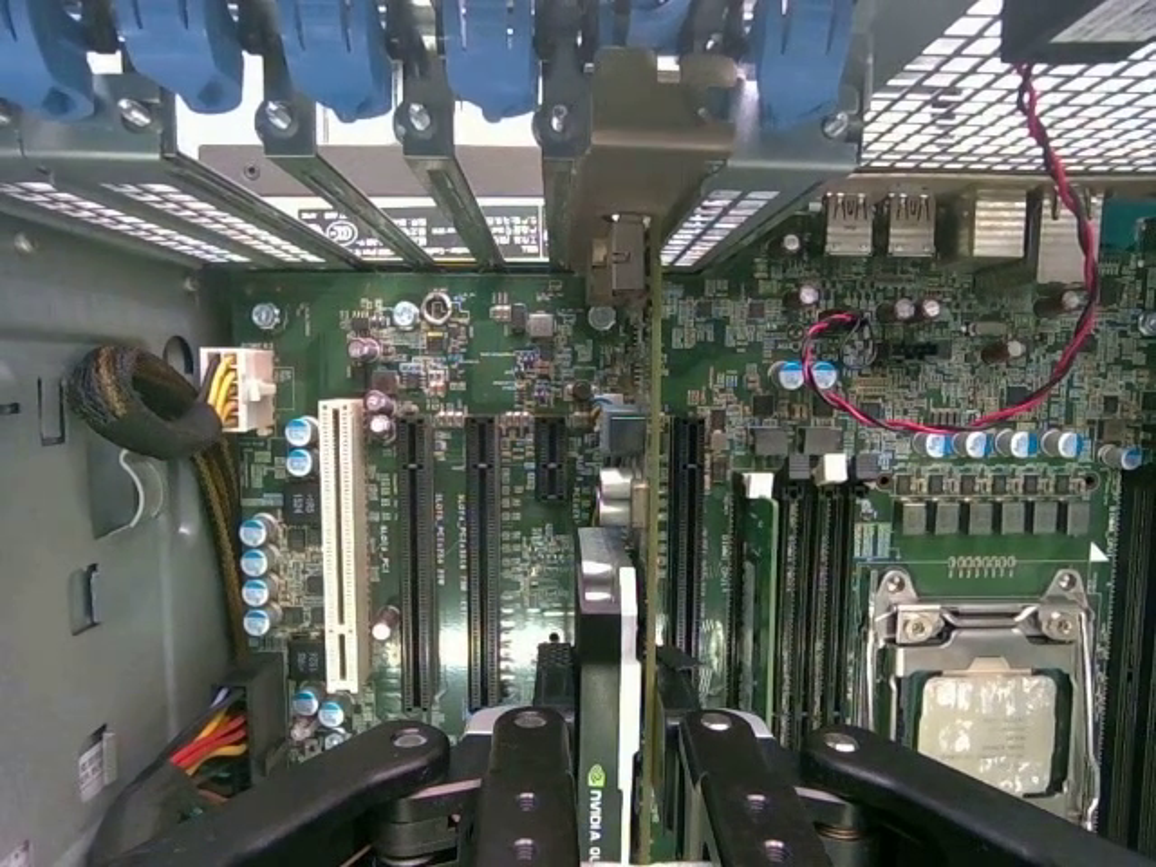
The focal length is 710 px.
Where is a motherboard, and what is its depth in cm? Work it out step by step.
Pixel: (913, 587)
Endpoints: (246, 524), (1118, 524)
Span in the image = 1118 - 246 = 872 px
True span ≈ 27.1 cm
Depth = focal length · true span / span in the image = 710 · 27.1 / 872 = 22.1 cm
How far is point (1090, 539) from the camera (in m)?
0.22
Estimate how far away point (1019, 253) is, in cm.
18.7
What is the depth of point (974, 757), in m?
0.22
